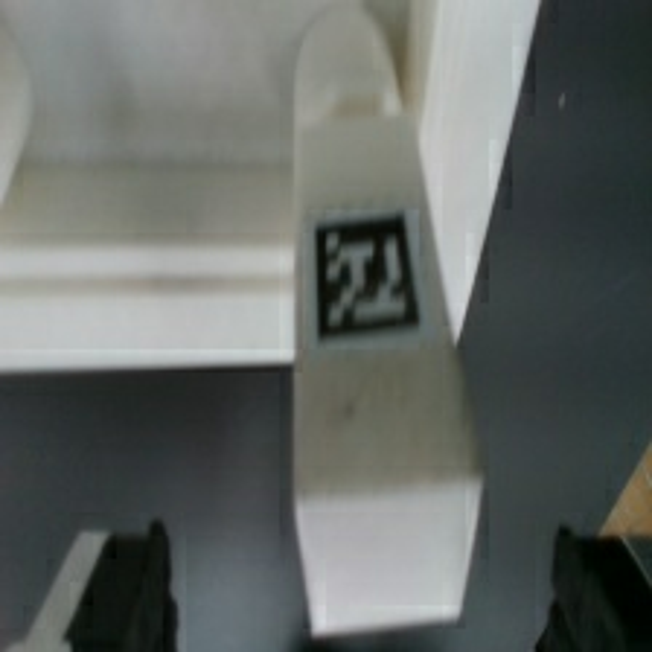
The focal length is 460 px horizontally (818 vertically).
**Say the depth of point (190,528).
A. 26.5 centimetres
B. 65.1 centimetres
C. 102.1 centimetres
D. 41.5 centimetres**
A.

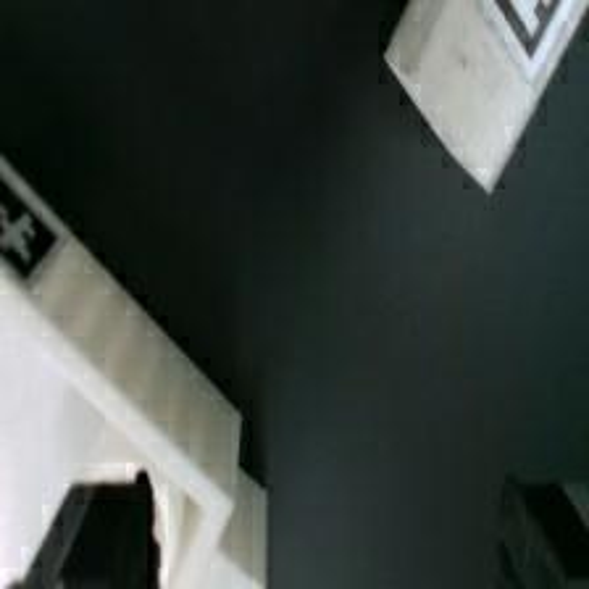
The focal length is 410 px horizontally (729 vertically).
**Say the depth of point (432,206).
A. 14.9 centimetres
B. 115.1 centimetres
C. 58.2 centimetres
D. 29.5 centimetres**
A.

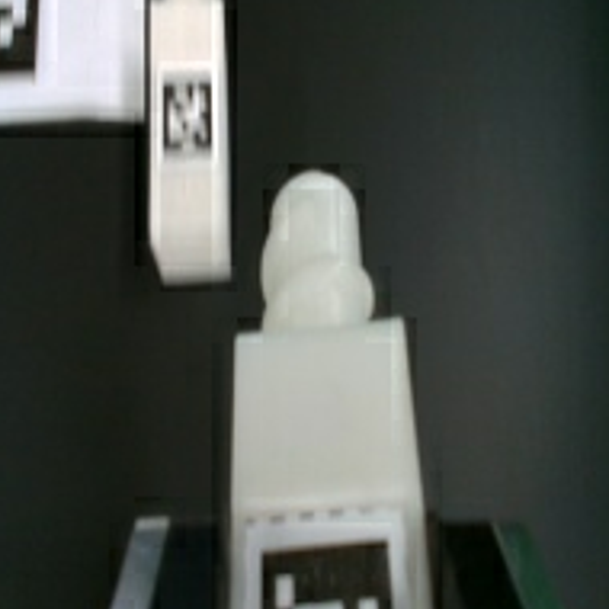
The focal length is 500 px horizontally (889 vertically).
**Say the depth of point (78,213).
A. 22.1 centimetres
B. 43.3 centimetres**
A.

